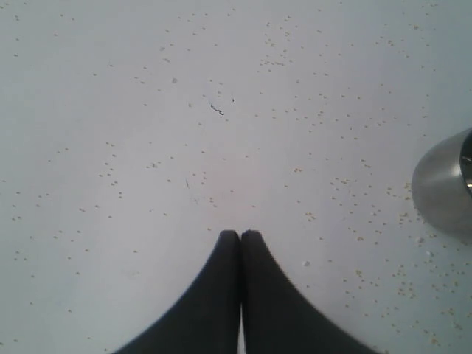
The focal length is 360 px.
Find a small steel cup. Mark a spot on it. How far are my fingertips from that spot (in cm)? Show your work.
Where the fingertips would meet: pixel (239, 257), depth ≈ 12.0 cm
Small steel cup: pixel (441, 182), depth ≈ 23.5 cm
Ahead = object depth − fingertip depth = 23.5 − 12.0 = 11.5 cm
Right of the fingertips ≈ 13.1 cm
Down from the fingertips ≈ -1.8 cm
Total distance = √(ahead² + right² + down²) = √(11.5² + 13.1² + (-1.8)²) = 17.5 cm
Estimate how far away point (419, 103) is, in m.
0.314
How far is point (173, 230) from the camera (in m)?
0.291
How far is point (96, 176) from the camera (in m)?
0.304
